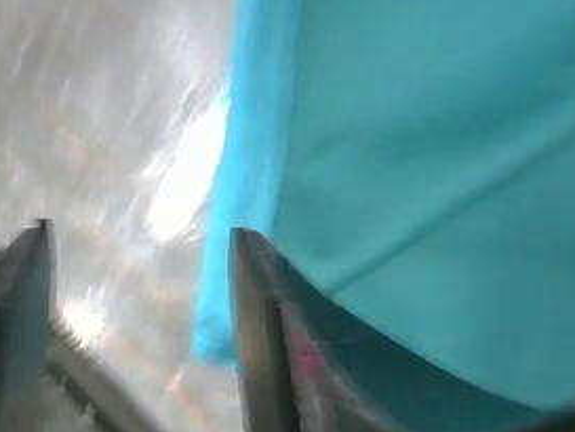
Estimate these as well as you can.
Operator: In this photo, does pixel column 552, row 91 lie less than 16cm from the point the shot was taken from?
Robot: No
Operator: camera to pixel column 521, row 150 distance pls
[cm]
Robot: Somewhere near 28.1cm.
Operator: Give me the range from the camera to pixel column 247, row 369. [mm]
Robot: The depth is 125mm.
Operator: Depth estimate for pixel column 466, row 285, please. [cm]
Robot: Close to 29.6cm.
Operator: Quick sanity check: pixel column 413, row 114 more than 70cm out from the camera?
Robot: No
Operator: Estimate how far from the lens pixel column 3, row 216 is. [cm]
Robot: It's about 35.5cm away.
